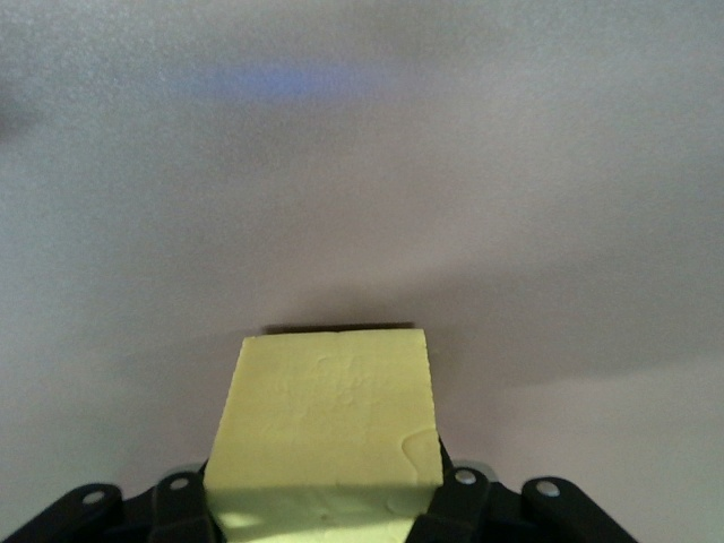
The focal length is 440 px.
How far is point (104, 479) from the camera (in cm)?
21.5
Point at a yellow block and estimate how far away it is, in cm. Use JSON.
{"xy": [325, 453], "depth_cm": 11.4}
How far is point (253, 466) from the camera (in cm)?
11.1
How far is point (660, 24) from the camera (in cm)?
10.7
